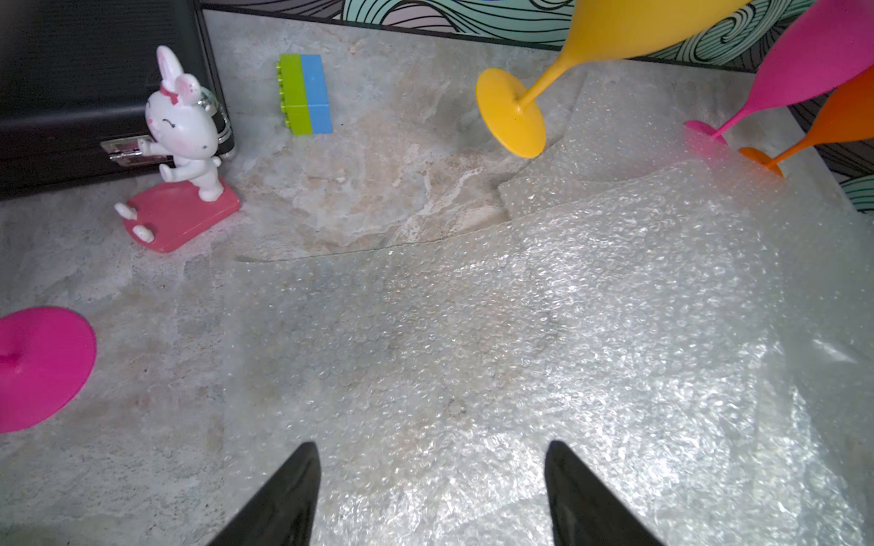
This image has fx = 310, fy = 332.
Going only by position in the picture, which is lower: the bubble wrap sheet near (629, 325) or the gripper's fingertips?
the gripper's fingertips
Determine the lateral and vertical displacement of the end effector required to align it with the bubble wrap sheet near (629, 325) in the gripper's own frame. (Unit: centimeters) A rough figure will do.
right 19 cm, down 8 cm
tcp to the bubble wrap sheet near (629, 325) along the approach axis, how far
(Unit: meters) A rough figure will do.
0.18 m
